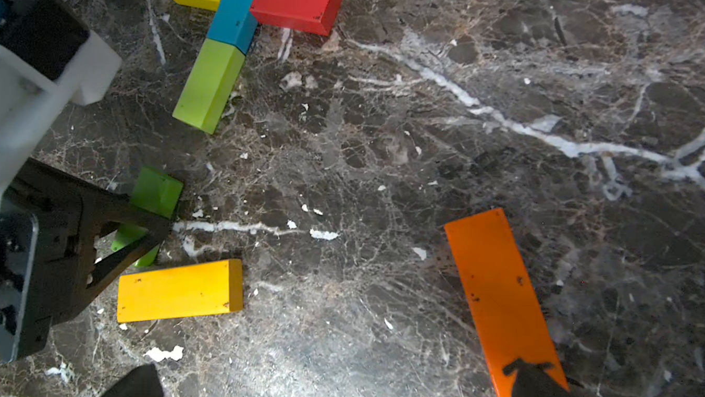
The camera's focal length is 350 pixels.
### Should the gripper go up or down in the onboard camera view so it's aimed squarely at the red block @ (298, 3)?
up

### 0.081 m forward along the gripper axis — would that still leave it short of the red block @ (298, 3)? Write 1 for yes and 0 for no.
1

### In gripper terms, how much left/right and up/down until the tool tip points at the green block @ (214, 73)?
0.084 m to the left; 0.041 m up

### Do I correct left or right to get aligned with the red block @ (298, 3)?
left

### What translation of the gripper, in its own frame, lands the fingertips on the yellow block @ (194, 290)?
0.086 m to the left; 0.067 m down; 0.106 m forward

